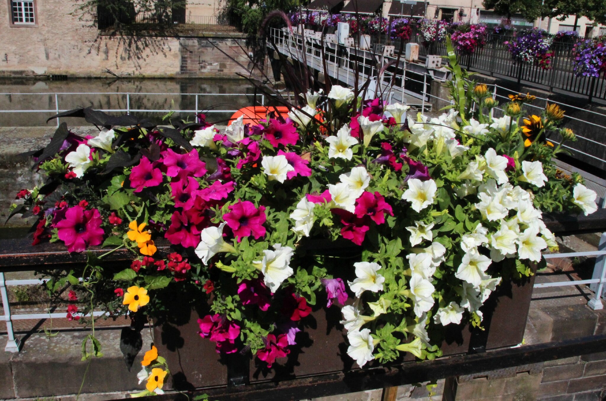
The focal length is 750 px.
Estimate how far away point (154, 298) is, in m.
1.299
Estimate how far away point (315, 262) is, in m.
1.309
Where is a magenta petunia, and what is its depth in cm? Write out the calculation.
Location: (80, 229)
Opposite edges: (59, 237), (100, 220)
Span in pixels = sqrt((100 - 59)^2 + (237 - 220)^2) = 44 px
Physical span ≈ 7.5 cm
Depth = focal length * physical span / span in pixels = 750 * 7.5 / 44 = 127.8 cm
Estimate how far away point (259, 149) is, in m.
1.319
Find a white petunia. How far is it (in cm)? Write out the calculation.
Location: (275, 266)
Opposite edges: (270, 290), (281, 245)
Span in pixels = sqrt((281 - 270)^2 + (290 - 245)^2) = 46 px
Physical span ≈ 7.5 cm
Depth = focal length * physical span / span in pixels = 750 * 7.5 / 46 = 122.3 cm
